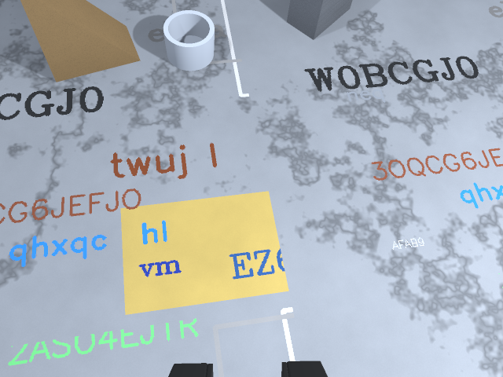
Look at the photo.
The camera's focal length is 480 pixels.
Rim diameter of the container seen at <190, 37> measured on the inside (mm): 39
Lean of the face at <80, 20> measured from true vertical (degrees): 38
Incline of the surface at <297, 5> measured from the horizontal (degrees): 90
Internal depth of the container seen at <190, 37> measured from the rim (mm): 27
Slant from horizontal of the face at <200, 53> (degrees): 89
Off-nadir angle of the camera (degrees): 28
